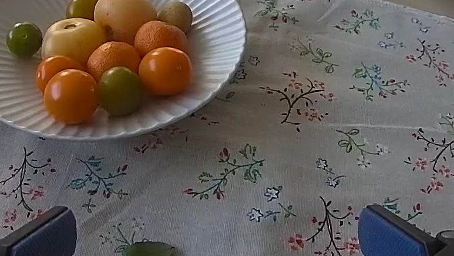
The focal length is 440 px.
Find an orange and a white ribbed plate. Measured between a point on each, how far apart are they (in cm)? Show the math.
Orange: pixel (163, 67), depth ≈ 26.3 cm
White ribbed plate: pixel (0, 78), depth ≈ 27.9 cm
Difference in the image plane ≈ 11.9 cm
Depth difference = 27.9 − 26.3 = 1.6 cm
Straight-line distance = √(difference in the image plane² + depth difference²) = √(11.9² + 1.6²) = 12.0 cm
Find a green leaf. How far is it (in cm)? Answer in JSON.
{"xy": [144, 253], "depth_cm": 23.6}
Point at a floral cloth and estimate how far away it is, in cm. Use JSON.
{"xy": [353, 102], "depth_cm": 32.0}
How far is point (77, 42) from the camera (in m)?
0.291
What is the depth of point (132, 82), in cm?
26.1
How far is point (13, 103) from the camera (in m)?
0.262
